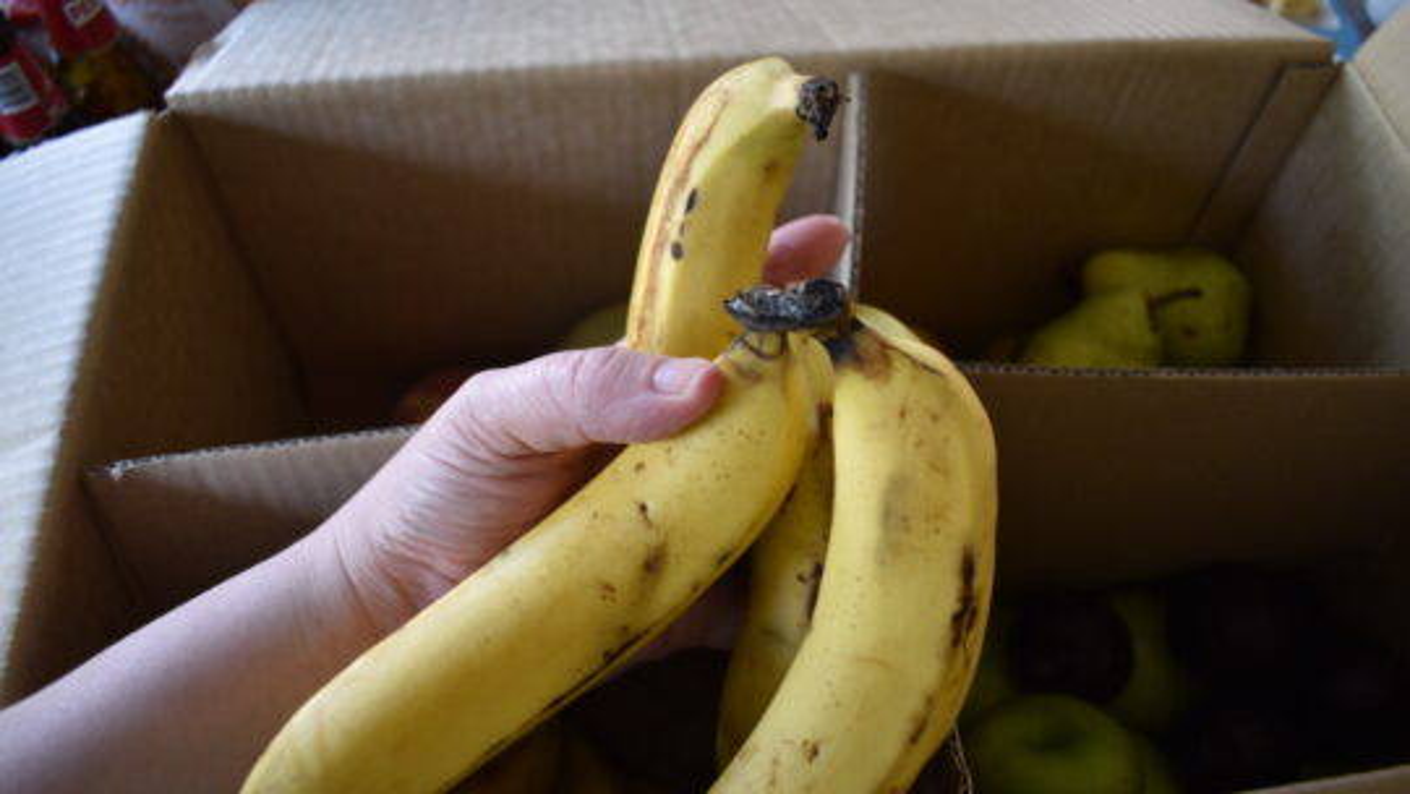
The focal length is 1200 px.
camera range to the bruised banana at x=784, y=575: 0.359 metres
